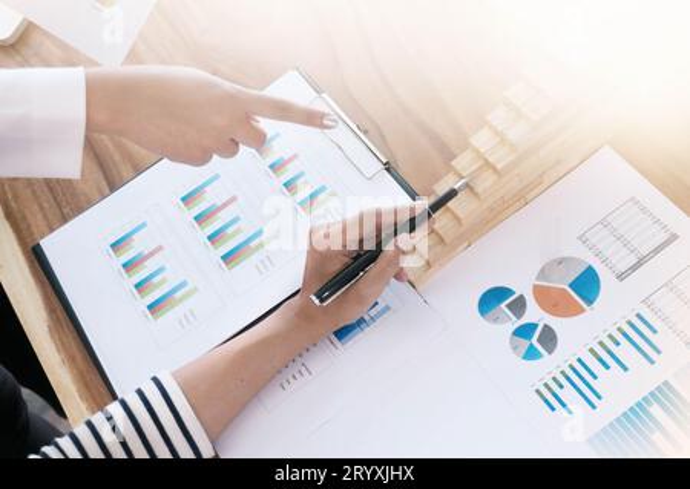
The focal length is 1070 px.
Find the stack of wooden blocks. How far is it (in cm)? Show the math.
Position in the image: (509, 166)
Edge pixels: (408, 273), (588, 95)
Span in pixels = √((588 - 408)² + (273 - 95)²) = 253 px
Actual span ≈ 20.3 cm
Depth = focal length × actual span / span in pixels = 1070 × 20.3 / 253 = 85.9 cm
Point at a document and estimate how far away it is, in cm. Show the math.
Position in the image: (207, 244)
Edge pixels: (78, 324), (361, 149)
Span in pixels = √((361 - 78)² + (324 - 149)²) = 333 px
Actual span ≈ 27.5 cm
Depth = focal length × actual span / span in pixels = 1070 × 27.5 / 333 = 88.4 cm
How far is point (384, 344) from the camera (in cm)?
84.9
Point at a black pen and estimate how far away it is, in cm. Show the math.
Position in the image: (379, 249)
Edge pixels: (315, 302), (466, 180)
Span in pixels = √((466 - 315)² + (302 - 180)²) = 194 px
Actual span ≈ 15.2 cm
Depth = focal length × actual span / span in pixels = 1070 × 15.2 / 194 = 83.8 cm
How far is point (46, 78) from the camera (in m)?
0.858
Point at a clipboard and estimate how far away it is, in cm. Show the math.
Position in the image: (364, 173)
Edge pixels: (69, 315), (370, 143)
Span in pixels = √((370 - 69)² + (315 - 143)²) = 347 px
Actual span ≈ 28.8 cm
Depth = focal length × actual span / span in pixels = 1070 × 28.8 / 347 = 88.8 cm
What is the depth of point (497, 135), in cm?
85.7
